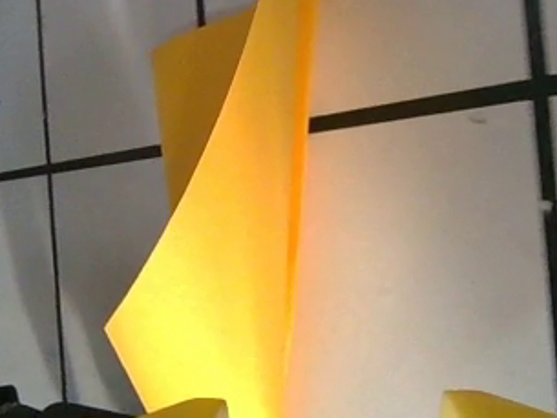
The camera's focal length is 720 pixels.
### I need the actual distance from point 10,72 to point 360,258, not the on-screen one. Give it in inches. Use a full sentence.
The distance of point 10,72 from point 360,258 is about 7.7 inches.

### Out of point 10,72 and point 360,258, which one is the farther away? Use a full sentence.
From the camera's viewpoint, the farther of point 10,72 and point 360,258 is point 10,72.

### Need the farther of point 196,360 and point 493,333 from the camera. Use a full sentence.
Of the two, point 196,360 and point 493,333, the farther is point 196,360.

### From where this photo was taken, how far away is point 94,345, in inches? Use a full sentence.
The camera sees point 94,345 at a depth of 10.2 inches.

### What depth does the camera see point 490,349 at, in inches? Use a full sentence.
Seen from the camera, point 490,349 lies at a depth of 5.6 inches.

